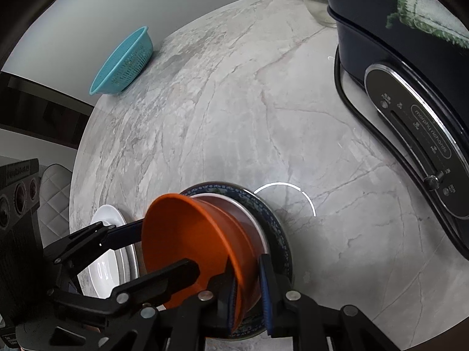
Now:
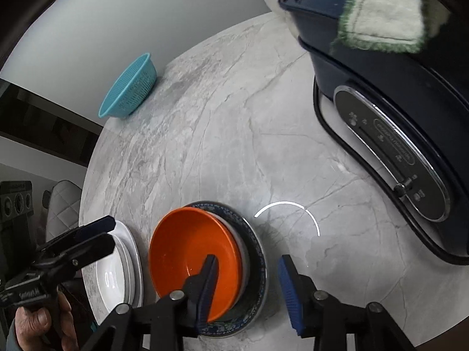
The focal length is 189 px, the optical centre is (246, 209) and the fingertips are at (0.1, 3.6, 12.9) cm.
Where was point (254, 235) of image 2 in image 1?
[277, 225]
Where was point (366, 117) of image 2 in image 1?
[402, 101]
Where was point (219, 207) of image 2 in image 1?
[233, 190]
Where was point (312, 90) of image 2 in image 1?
[333, 65]
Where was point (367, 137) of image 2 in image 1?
[399, 123]
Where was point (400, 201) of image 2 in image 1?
[430, 194]
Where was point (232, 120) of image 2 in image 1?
[241, 92]
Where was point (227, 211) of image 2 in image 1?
[244, 195]
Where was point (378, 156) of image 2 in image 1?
[409, 143]
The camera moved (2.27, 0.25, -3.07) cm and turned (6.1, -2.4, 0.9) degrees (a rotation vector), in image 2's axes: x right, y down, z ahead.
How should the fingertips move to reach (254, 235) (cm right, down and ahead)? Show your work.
Same point in image 1: (277, 225)
Lens distortion: small
Corrected for the turn = (277, 225) rotated by (-6.1, 2.4, -0.9) degrees = (286, 245)
Parallax in x = 286 - 254 = 32 px
Pixels from centre = 286 - 246 = 40 px
Depth = (focal length * move right - pixels from centre * move ahead) / parallax = (189 * 2.27 - 40 * (-3.07)) / 32 = (429.03 - (-122.8)) / 32 = 551.83 / 32 = 17.2 cm
Right of the camera = (x - centre x) * depth / focal length = (254 - 246) * 17.2 / 189 = 0.7 cm
Down from the camera = (y - centre y) * depth / focal length = (235 - 209) * 17.2 / 189 = 2.4 cm
Offset = (right, down, depth) - fingertips = (0.7, 2.4, 17.2) - (0.1, 3.6, 12.9) = (0.6, -1.2, 4.3) cm
If I closed now, would that point be between the fingertips? no
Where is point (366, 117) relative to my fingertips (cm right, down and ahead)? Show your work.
Same point in image 1: (402, 101)
Lens distortion: too large to triangulate
Depth: about 12.7 cm
Right of the camera: about 10.5 cm
Down from the camera: about -8.1 cm
Offset = (right, down, depth) - fingertips = (10.5, -8.1, 12.7) - (0.1, 3.6, 12.9) = (10.4, -11.7, -0.2) cm
If I closed now, would that point be between the fingertips? no
